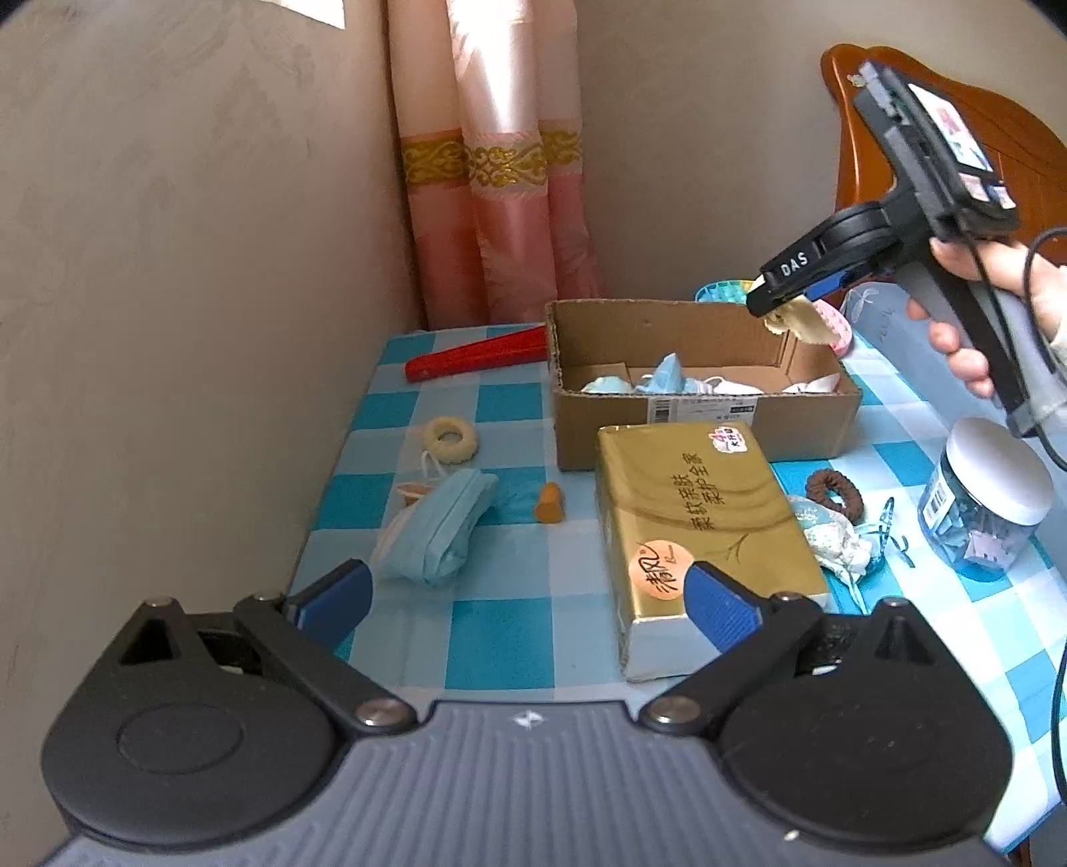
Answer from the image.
Determine whether the cream scrunchie at [450, 453] is narrower than 6.1 centimetres.
1. Yes
2. No
1. Yes
Check whether the width of the light-blue face mask at [424, 543] is under 2 centimetres.
1. No
2. Yes
1. No
I'd like to know which is nearer the camera: the gold tissue pack at [687, 492] or the cream scrunchie at [450, 453].
1. the cream scrunchie
2. the gold tissue pack
2. the gold tissue pack
Give me the range from the camera to the light-blue face mask at [424, 543].
1. 26.5 centimetres
2. 12.4 centimetres
3. 5.8 centimetres
4. 56.7 centimetres
1. 26.5 centimetres
